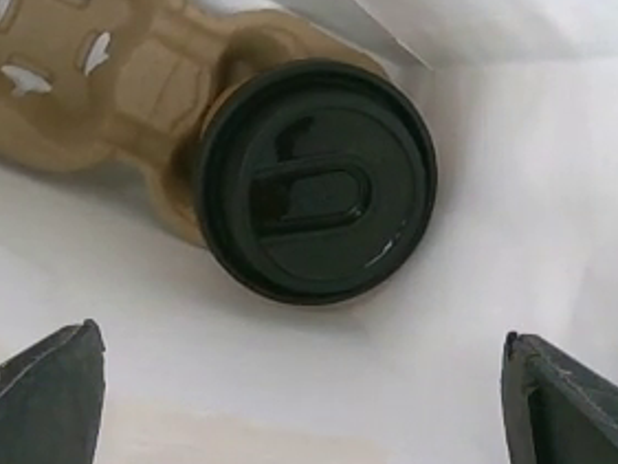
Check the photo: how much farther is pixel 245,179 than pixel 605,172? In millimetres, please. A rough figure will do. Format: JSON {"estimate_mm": 84}
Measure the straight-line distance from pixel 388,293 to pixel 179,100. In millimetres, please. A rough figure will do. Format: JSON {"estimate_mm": 124}
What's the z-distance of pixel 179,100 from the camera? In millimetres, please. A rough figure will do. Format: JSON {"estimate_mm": 360}
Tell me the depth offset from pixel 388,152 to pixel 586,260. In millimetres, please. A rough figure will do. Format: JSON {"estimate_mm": -89}
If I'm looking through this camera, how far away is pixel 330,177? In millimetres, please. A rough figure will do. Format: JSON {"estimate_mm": 293}
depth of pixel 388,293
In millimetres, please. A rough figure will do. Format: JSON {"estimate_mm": 307}
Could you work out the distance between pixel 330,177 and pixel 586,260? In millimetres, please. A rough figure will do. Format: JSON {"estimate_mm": 107}
